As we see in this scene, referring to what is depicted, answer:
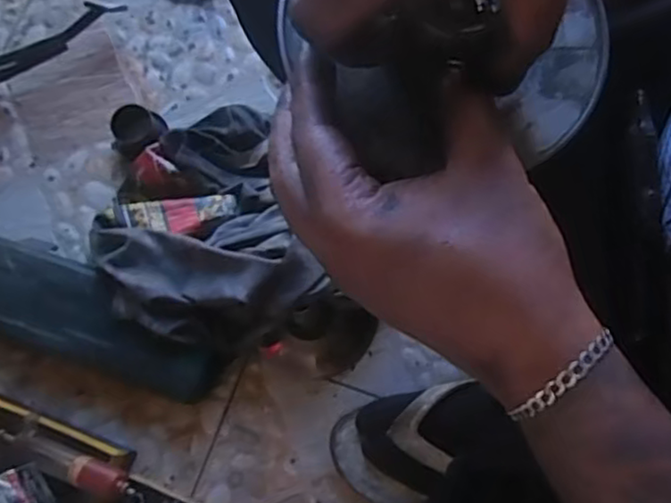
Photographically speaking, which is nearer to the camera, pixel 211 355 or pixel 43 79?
pixel 211 355

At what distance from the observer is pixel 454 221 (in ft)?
0.745

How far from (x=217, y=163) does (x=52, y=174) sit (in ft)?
0.647

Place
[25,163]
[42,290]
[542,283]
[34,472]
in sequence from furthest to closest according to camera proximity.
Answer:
1. [25,163]
2. [42,290]
3. [34,472]
4. [542,283]

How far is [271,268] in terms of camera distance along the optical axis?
0.618 metres

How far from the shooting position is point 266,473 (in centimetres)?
68.3

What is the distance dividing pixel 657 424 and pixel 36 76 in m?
0.792

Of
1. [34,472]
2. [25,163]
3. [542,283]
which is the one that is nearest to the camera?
[542,283]

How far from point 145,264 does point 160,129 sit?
17.7cm

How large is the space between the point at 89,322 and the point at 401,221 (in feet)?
1.753

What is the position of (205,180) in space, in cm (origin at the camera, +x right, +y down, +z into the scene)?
(-13.5, -7.4, 73.4)

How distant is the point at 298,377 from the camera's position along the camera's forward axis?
70.7 centimetres

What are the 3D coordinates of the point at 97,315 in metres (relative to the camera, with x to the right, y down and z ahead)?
(-0.233, 0.064, 0.684)

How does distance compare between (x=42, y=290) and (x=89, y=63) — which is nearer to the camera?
(x=42, y=290)

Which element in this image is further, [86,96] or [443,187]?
[86,96]

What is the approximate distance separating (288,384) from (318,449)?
0.074m

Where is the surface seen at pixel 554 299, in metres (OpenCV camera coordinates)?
(0.074, 0.016, 0.223)

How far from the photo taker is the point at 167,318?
0.652 meters

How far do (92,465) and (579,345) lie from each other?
1.755 feet

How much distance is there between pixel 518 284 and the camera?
8.67 inches

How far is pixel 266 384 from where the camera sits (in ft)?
2.320

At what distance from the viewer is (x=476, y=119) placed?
24.9 cm

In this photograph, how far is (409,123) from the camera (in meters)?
0.275
